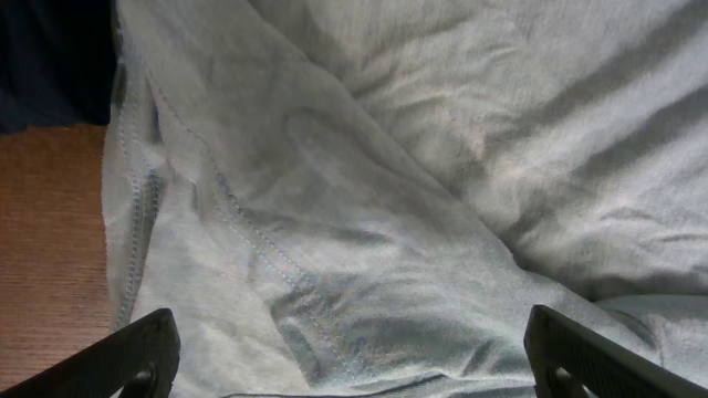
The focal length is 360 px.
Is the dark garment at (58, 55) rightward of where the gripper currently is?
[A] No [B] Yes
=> A
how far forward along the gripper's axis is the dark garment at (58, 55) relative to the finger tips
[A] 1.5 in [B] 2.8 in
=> A
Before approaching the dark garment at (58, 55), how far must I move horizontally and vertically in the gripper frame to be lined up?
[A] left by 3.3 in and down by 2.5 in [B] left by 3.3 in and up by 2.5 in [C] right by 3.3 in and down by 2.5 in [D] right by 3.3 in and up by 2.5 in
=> B
